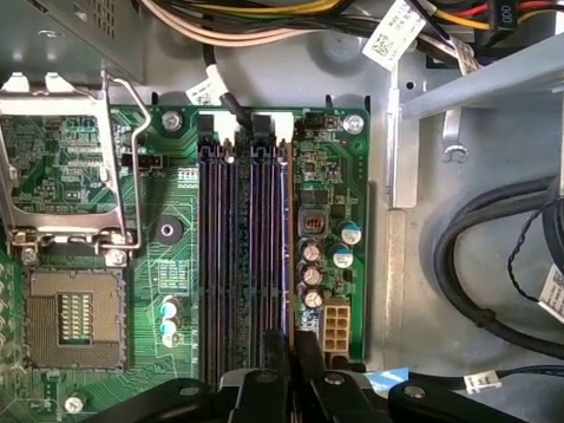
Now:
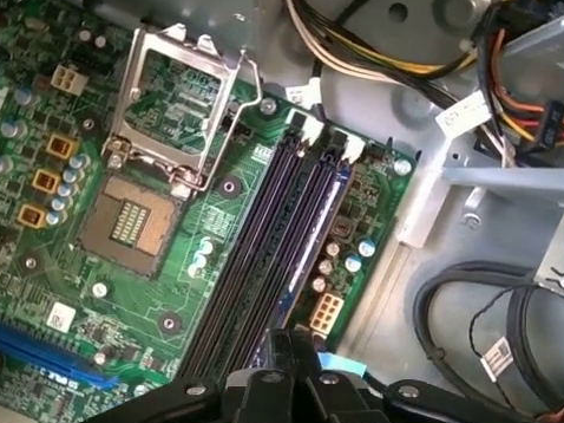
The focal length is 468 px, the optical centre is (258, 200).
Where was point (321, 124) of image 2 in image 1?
[236, 116]
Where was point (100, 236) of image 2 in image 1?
[50, 345]
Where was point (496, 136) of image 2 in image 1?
[443, 42]
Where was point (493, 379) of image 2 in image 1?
[563, 320]
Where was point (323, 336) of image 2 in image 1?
[345, 354]
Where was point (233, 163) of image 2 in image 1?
[160, 202]
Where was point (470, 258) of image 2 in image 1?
[477, 192]
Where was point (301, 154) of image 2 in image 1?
[230, 159]
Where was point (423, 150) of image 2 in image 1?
[370, 95]
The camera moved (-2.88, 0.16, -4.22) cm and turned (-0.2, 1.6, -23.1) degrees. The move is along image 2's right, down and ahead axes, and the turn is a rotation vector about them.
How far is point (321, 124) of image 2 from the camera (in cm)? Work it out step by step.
In image 1: (236, 116)
Lens distortion: small
With the camera's turn undone = (236, 116) rotated by (0.2, -1.6, 23.1) degrees = (258, 110)
Disparity in x = 258 - 321 = -63 px
Pixels from centre = 258 - 258 = 0 px
Depth = (focal length * move right - pixels from centre * move ahead) / disparity = (468 * (-2.88) - 0 * (-4.22)) / (-63) = (-1347.84 - 0) / (-63) = -1347.84 / (-63) = 21.4 cm
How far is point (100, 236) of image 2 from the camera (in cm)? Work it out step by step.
In image 1: (50, 345)
Lens distortion: small
With the camera's turn undone = (50, 345) rotated by (0.2, -1.6, 23.1) degrees = (-6, 248)
Disparity in x = -6 - 100 = -106 px
Pixels from centre = -6 - 258 = -264 px
Depth = (focal length * move right - pixels from centre * move ahead) / disparity = (468 * (-2.88) - (-264) * (-4.22)) / (-106) = (-1347.84 - 1114.08) / (-106) = -2461.92 / (-106) = 23.2 cm
